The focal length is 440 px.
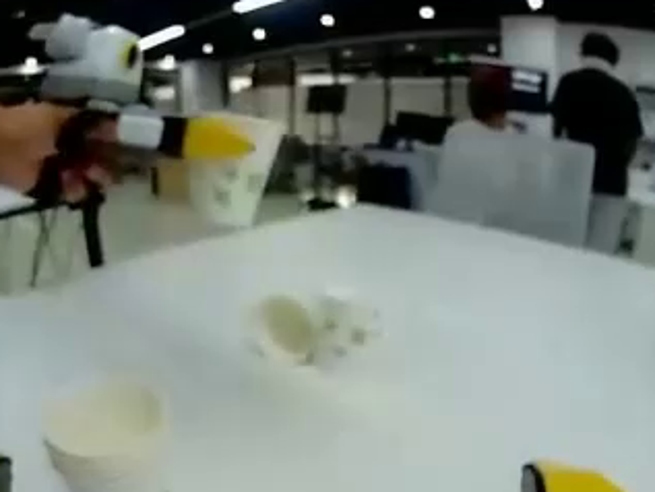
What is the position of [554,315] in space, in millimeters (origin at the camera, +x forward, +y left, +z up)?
(587, -343, -96)

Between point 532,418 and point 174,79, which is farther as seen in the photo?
point 174,79

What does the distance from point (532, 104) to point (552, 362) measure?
2.860 meters

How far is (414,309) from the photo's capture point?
60.1cm

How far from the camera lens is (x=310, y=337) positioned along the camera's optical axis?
0.444 meters

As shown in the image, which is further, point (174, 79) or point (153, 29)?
point (174, 79)

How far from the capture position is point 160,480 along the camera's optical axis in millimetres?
200

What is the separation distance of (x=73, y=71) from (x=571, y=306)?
0.714m

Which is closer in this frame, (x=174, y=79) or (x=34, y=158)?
(x=34, y=158)

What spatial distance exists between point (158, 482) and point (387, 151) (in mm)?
4777

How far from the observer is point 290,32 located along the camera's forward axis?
527.3 cm

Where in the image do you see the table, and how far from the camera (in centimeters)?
(447, 391), 40.5 centimeters

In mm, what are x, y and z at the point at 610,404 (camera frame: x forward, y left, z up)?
(370, -306, -156)

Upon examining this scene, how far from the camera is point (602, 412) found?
35.6 centimetres

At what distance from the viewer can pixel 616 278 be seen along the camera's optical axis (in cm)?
76.5

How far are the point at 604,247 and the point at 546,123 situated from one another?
1.175 meters

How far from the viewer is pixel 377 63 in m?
5.336

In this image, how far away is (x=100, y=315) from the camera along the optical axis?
53.1cm
